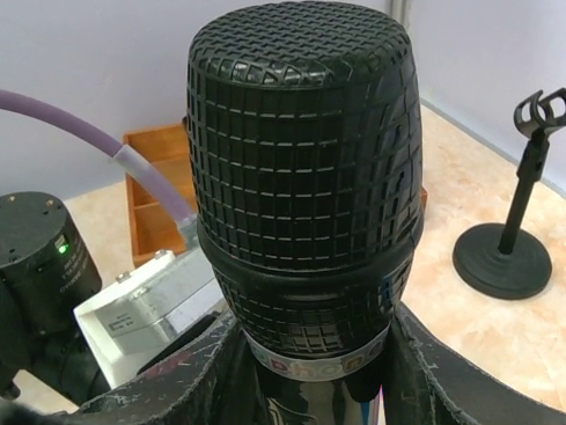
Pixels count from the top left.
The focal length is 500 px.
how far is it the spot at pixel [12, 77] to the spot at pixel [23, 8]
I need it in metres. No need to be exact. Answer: Approx. 0.08 metres.
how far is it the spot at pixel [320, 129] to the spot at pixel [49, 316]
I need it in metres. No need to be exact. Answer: Approx. 0.23 metres.
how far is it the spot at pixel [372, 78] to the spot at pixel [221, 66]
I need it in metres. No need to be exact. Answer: Approx. 0.02 metres.
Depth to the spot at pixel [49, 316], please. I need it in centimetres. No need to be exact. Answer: Approx. 26 centimetres.
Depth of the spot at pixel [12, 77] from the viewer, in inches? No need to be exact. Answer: Approx. 26 inches.
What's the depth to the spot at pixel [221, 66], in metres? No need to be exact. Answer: Approx. 0.08 metres.
